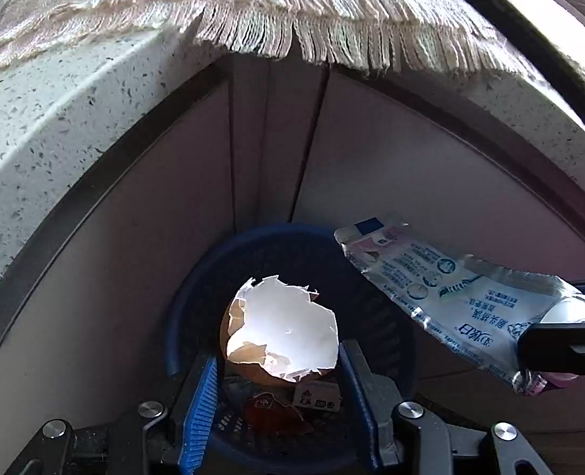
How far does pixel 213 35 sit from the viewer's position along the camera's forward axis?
0.107 m

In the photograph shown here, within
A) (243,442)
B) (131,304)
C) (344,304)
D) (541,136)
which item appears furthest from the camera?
(344,304)

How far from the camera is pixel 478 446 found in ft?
0.202

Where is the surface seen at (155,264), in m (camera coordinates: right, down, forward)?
(-0.102, 0.019, 0.231)

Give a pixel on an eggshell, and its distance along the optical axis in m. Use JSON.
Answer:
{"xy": [282, 328], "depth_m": 0.107}

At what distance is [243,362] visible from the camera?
9.6cm

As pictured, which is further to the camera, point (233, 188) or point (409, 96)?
point (233, 188)

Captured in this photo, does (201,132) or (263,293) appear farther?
(201,132)

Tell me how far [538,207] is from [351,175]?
0.164m

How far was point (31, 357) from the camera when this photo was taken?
0.410 feet

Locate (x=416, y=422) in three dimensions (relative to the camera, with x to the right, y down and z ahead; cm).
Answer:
(3.1, 4.5, 6.8)

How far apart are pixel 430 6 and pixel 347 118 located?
119mm

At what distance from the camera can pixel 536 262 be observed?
0.232 metres

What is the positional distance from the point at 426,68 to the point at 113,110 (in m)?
0.133

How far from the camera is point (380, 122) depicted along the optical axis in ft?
0.751

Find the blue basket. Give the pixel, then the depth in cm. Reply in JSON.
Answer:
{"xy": [372, 319], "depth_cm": 38.7}

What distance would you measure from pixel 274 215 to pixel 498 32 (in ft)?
1.069

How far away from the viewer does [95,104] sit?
88 mm

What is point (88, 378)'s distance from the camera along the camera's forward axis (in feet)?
0.625
